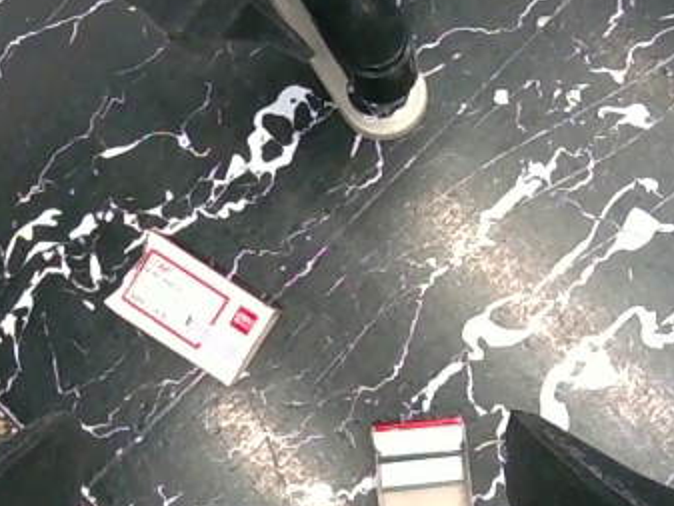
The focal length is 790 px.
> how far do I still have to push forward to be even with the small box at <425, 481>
About 8.6 cm along the axis.
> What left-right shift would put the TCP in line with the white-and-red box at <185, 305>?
4.8 cm left to line up with the white-and-red box at <185, 305>.
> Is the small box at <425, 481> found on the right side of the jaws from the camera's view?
Yes
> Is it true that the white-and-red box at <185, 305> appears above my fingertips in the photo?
Yes.
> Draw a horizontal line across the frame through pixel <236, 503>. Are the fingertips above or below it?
In the frame, the fingertips are above pixel <236, 503>.
